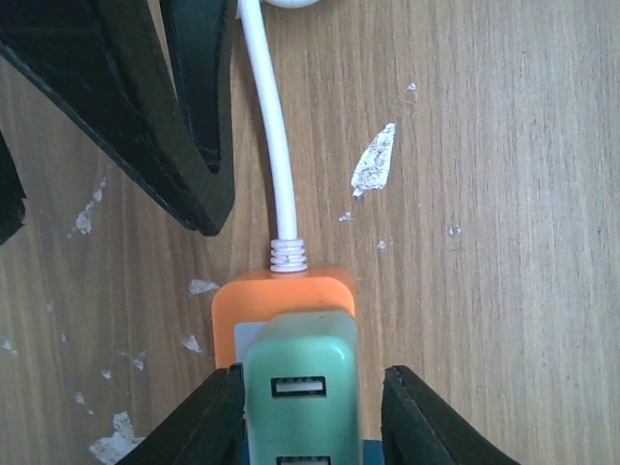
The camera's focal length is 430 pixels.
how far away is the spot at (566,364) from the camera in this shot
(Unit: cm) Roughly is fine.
16 centimeters
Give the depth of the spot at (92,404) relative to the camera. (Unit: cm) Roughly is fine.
18 centimeters
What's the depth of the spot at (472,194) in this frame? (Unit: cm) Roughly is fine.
16 centimeters
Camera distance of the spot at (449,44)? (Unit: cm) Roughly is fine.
16 centimeters
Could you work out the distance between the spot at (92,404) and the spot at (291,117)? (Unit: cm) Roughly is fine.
15 centimeters
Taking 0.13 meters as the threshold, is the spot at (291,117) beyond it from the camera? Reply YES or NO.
YES
